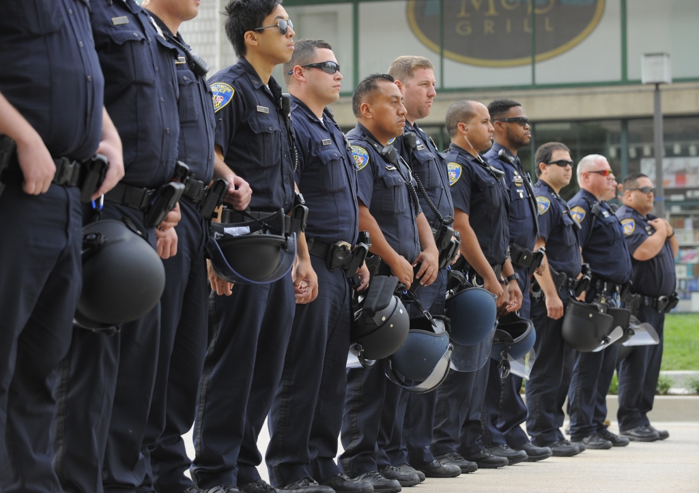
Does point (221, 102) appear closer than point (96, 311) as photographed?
No

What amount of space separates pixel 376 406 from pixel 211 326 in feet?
7.41

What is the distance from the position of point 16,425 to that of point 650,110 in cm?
3097

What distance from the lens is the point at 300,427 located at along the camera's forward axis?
29.3 feet

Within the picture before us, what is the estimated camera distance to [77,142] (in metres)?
5.70

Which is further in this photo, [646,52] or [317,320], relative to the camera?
[646,52]

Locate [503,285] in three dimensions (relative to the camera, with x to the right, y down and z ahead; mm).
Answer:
(1022, 258, 13057)

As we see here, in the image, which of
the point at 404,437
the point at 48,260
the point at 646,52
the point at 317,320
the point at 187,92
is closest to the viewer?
the point at 48,260

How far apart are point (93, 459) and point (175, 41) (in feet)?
6.36

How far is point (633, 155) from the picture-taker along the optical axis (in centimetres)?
3648

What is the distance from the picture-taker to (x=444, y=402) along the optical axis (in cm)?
1215

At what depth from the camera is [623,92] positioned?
117ft

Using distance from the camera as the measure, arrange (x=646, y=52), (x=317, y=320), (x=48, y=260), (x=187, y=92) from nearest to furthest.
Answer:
(x=48, y=260) → (x=187, y=92) → (x=317, y=320) → (x=646, y=52)

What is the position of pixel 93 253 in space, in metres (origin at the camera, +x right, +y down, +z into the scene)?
(-0.78, 0.02, 5.98)

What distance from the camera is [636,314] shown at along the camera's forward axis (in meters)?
17.5

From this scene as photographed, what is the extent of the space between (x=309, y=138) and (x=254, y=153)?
1.14m

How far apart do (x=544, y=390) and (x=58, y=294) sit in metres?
9.41

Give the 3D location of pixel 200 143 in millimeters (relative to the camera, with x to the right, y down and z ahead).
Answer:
(-559, -386, 7366)

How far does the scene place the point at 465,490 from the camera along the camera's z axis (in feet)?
32.6

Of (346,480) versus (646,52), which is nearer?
(346,480)

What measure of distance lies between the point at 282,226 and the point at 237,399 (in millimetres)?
762

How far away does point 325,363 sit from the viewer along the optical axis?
9.47 m

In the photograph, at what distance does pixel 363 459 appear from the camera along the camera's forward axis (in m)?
10.1
